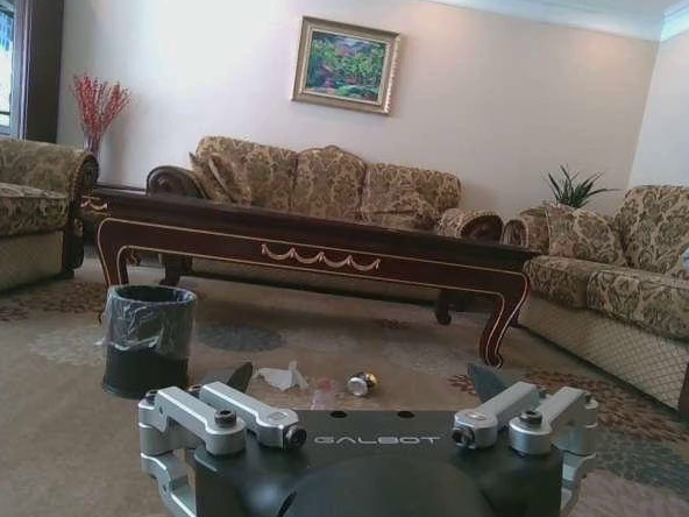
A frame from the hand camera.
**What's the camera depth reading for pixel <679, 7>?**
3.7 meters.

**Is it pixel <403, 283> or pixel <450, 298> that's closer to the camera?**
Pixel <403, 283>.

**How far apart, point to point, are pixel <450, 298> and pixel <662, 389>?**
1.1 meters.

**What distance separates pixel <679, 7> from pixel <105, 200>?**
4.5 meters.

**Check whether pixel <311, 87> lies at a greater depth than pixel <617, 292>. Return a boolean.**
True

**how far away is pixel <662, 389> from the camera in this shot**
1.6 meters.

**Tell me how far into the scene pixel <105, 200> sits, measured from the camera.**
1.6 meters.

